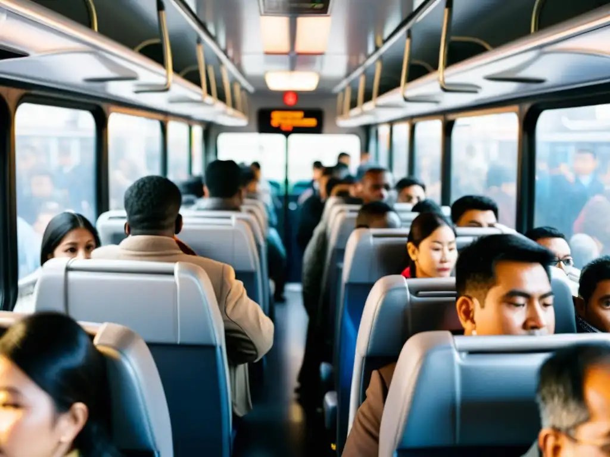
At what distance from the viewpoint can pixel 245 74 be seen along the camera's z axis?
980cm

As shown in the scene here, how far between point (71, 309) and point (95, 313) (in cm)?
8

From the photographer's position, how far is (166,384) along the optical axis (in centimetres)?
272

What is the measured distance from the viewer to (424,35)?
250 inches

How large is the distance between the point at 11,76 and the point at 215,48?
2854 millimetres

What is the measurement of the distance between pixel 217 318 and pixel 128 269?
356mm

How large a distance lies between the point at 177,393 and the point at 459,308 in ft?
3.71

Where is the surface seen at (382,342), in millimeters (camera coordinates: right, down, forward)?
(248, 364, 2318)

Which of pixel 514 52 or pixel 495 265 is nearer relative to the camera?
pixel 495 265

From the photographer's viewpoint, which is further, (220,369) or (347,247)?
(347,247)

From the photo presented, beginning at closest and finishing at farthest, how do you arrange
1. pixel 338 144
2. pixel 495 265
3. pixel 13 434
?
pixel 13 434, pixel 495 265, pixel 338 144

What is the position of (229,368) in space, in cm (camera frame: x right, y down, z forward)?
(-34, 63, 326)

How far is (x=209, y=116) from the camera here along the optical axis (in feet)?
29.7

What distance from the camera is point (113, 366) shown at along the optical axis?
1578 mm

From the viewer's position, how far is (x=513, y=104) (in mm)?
5332

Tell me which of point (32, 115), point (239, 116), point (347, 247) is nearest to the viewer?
point (347, 247)

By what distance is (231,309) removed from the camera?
299 cm

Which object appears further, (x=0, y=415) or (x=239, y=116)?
(x=239, y=116)

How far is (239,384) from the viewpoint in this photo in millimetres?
3357

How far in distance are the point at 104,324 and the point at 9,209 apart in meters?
2.63

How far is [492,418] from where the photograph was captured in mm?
1706

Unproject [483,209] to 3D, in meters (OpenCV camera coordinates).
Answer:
(1.16, -0.13, 4.74)

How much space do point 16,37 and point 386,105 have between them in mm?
4750
